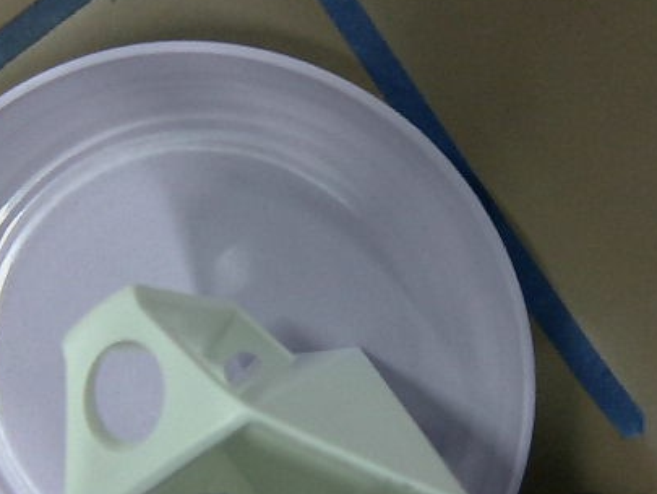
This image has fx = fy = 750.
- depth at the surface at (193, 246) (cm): 23.7
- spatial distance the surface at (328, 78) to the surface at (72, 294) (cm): 10.6
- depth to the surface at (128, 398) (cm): 24.3
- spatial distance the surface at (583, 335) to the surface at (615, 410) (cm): 2.7
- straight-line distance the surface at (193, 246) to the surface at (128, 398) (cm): 5.4
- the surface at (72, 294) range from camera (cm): 24.1
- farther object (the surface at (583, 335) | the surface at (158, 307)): surface at (583, 335)
